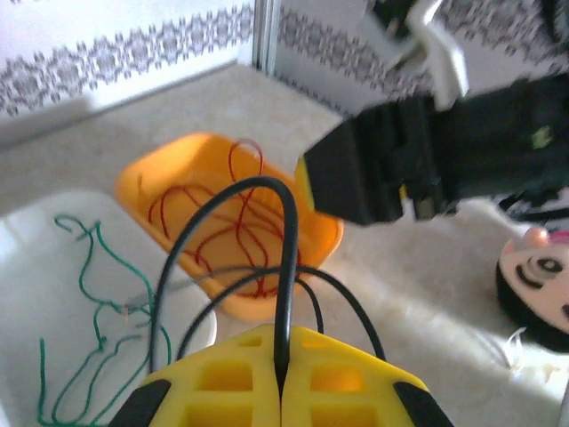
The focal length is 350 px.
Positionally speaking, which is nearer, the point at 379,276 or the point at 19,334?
the point at 19,334

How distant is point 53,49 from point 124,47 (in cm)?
10.5

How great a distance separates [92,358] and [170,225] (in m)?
0.167

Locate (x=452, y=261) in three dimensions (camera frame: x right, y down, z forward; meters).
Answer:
(0.223, 0.057, 0.447)

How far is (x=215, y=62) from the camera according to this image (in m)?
0.705

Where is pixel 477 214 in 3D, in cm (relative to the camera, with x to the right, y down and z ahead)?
(29.2, -0.2, 50.9)

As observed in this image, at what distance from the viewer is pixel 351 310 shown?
1.262 ft

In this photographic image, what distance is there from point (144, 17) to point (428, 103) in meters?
0.542

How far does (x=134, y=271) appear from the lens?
1.227 ft

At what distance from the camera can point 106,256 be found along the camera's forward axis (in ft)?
1.273

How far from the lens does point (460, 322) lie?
15.33 inches

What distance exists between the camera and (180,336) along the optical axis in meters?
0.331

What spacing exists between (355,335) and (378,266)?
0.099 m

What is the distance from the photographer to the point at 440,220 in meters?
0.493

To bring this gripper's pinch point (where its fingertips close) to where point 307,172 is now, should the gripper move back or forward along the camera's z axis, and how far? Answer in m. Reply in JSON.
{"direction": "forward", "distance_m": 0.113}

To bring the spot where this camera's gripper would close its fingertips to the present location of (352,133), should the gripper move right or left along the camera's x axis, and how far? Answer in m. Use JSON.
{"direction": "right", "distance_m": 0.037}

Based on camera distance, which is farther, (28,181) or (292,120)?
(292,120)

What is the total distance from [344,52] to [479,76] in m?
0.243

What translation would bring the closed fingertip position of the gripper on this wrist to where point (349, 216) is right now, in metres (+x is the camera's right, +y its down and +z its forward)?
(0.039, -0.034, 0.101)

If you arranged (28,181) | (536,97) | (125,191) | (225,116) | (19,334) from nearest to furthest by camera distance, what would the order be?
(536,97) < (19,334) < (125,191) < (28,181) < (225,116)

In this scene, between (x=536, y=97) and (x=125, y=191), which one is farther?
(x=125, y=191)

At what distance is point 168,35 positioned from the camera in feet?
1.952

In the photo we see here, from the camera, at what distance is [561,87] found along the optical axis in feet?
0.490

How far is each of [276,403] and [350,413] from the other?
1.3 centimetres

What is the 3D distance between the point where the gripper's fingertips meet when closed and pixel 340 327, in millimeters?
296

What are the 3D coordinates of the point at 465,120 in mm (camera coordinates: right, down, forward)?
(91, -47, 170)

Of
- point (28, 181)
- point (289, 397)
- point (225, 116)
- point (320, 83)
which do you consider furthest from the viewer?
point (320, 83)
